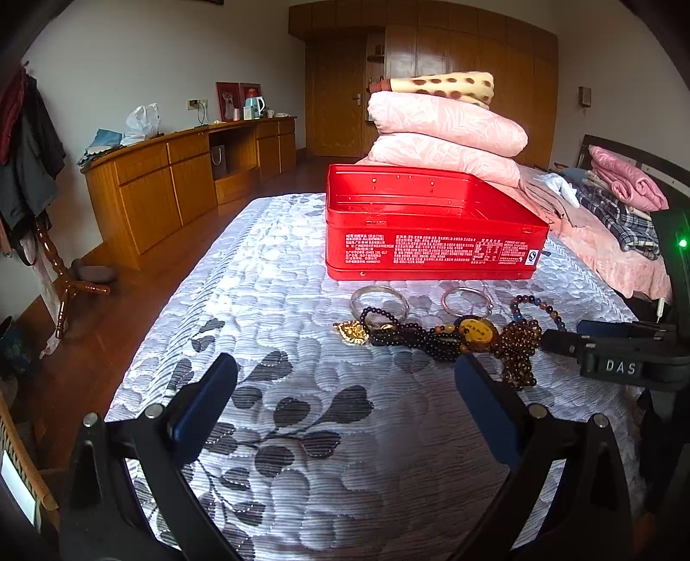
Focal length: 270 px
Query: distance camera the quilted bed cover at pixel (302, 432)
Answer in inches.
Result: 5.2 inches
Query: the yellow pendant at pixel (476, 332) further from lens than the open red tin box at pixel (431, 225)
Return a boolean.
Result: false
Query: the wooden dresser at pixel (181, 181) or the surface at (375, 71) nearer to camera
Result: the wooden dresser at pixel (181, 181)
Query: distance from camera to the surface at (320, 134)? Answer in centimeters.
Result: 369.7 centimeters
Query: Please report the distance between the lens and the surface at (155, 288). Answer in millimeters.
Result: 1061 millimeters
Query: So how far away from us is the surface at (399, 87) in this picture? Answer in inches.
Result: 33.4 inches
